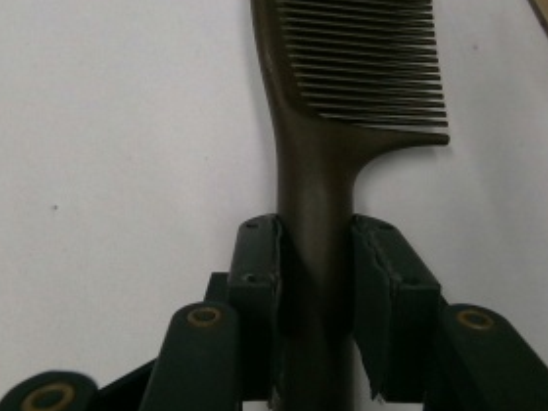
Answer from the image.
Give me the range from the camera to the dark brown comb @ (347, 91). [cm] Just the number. 9.2
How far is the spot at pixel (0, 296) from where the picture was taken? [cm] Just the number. 11.3
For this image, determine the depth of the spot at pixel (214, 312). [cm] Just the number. 6.6
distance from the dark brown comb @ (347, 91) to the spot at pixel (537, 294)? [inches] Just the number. 2.9
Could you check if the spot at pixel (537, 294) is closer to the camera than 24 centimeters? Yes.
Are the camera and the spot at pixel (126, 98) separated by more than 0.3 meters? No.
